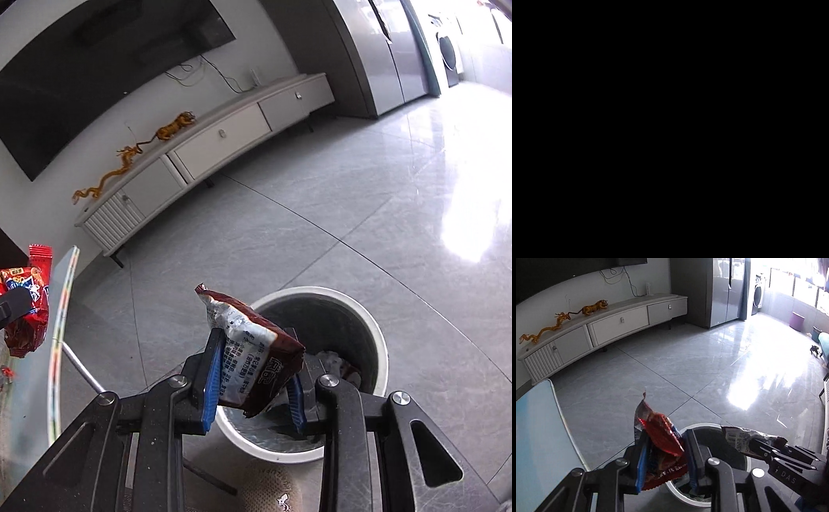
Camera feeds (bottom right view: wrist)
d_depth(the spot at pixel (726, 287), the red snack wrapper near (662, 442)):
1393 mm
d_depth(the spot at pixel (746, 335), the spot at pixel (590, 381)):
609 mm
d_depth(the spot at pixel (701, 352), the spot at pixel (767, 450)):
1140 mm
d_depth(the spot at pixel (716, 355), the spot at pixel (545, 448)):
1092 mm
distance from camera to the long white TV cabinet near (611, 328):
1194 mm
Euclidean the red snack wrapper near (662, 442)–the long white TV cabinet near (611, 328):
1341 mm
